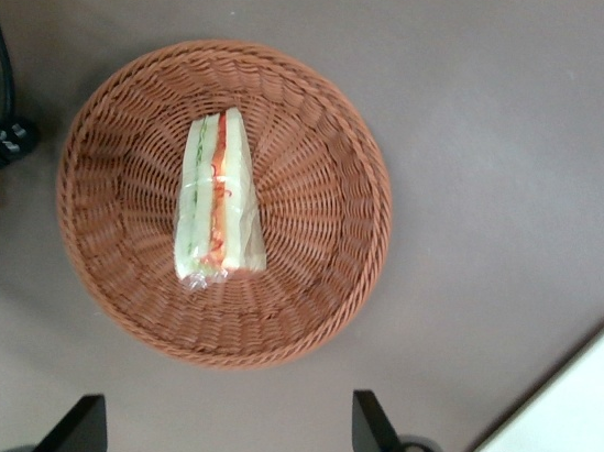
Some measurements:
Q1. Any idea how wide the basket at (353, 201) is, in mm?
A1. Approximately 288 millimetres

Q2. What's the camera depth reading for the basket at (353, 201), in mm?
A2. Approximately 386 millimetres

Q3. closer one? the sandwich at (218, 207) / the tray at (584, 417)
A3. The sandwich

